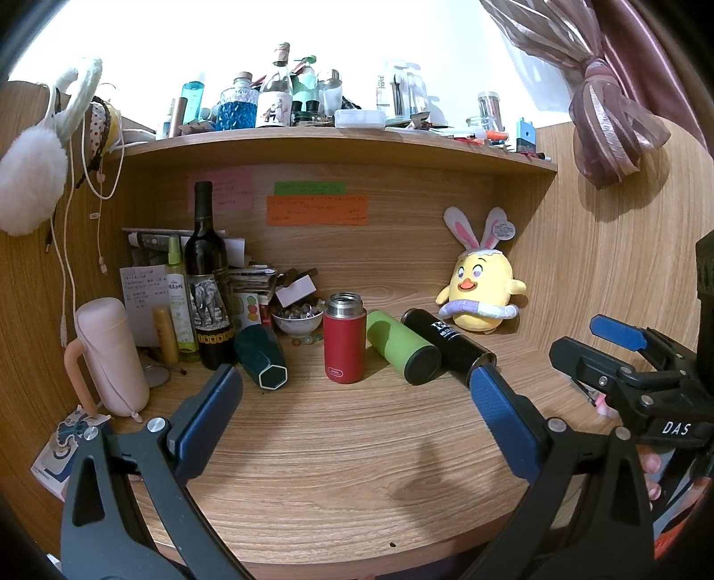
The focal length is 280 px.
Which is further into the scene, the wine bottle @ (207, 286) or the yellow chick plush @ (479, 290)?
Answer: the yellow chick plush
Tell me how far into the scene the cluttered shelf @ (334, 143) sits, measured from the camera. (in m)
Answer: about 0.349m
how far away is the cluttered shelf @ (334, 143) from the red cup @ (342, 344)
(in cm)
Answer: about 28.3cm
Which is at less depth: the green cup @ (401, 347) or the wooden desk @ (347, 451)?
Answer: the wooden desk
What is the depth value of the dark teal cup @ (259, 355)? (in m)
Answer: about 0.360m
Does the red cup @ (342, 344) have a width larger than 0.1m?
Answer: no
